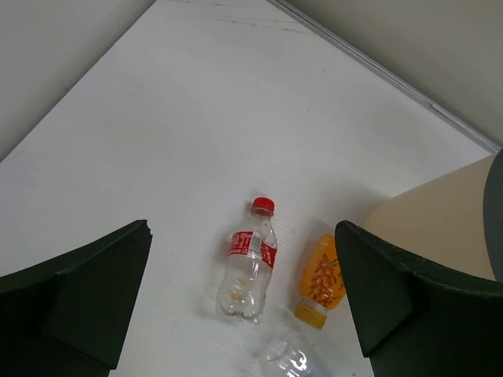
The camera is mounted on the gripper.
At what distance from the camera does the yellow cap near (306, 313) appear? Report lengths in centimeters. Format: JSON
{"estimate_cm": 38.6}

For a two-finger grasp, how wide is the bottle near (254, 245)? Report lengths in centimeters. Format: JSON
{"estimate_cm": 5.8}

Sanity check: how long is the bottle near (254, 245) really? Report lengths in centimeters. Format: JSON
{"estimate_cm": 15.3}

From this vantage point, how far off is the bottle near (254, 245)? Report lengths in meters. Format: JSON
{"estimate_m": 0.371}

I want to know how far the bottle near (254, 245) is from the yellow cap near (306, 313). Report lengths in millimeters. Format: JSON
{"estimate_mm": 112}

